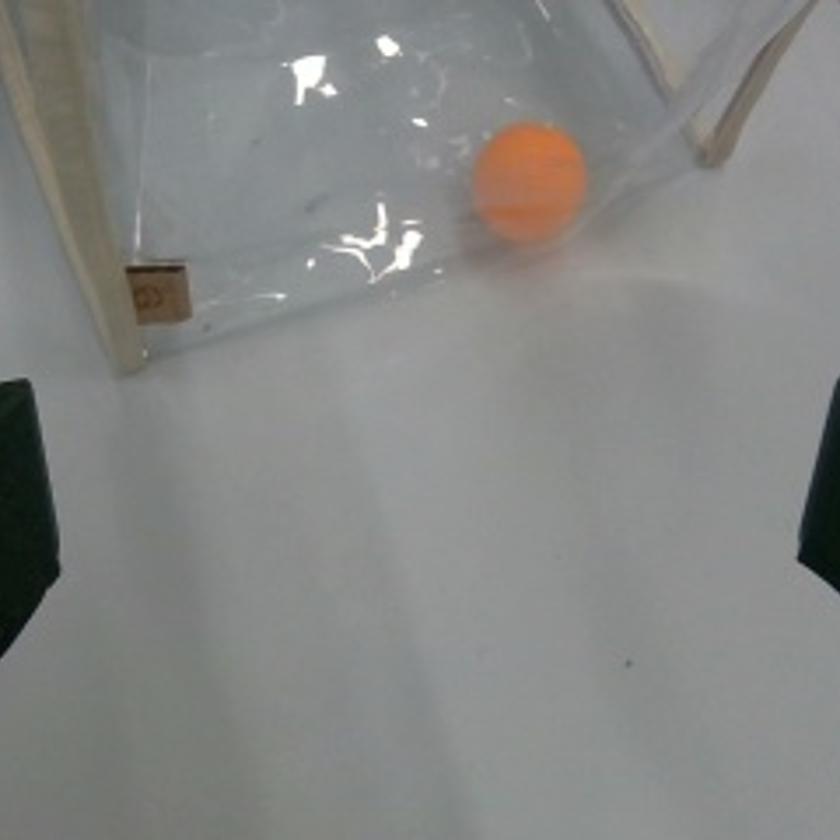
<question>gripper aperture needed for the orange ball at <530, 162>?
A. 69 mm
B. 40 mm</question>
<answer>B</answer>
